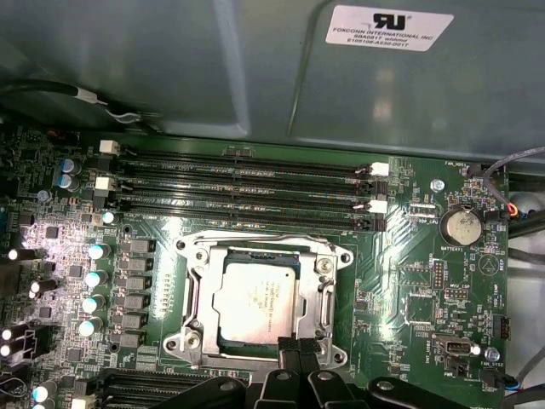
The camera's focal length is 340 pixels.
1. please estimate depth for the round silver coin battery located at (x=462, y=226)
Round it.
19cm or so.
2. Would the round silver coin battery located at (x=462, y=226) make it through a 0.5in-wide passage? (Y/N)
N
